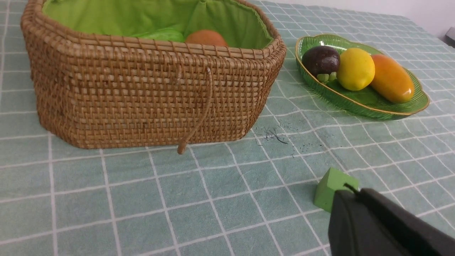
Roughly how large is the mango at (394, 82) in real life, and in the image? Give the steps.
Actual span: about 7.9 cm
Edges: (375, 67), (412, 97)
Span in pixels = sqrt((412 - 375)^2 + (97 - 67)^2) = 48 px
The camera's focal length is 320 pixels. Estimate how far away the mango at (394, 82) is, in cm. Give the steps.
Distance = focal length * actual span / span in pixels = 320 * 7.9 / 48 = 52.7 cm
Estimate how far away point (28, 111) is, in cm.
36.4
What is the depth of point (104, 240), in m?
0.280
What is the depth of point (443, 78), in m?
0.783
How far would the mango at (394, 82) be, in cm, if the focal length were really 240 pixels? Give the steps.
Distance = focal length * actual span / span in pixels = 240 * 7.9 / 48 = 39.5 cm
